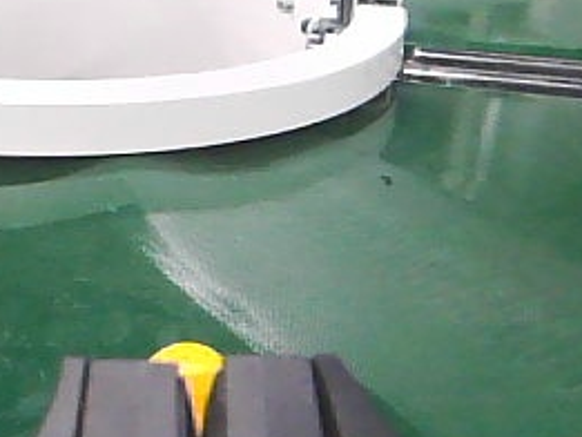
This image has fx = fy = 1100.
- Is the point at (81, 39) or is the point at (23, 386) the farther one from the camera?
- The point at (81, 39) is deeper.
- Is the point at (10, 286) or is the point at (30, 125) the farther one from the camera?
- The point at (30, 125) is deeper.
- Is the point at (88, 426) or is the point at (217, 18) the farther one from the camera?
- The point at (217, 18) is deeper.
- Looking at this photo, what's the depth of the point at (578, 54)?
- The point at (578, 54) sits about 926 millimetres away.
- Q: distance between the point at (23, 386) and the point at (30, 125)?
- Roughly 216 millimetres.
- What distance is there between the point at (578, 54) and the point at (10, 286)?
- About 589 millimetres.
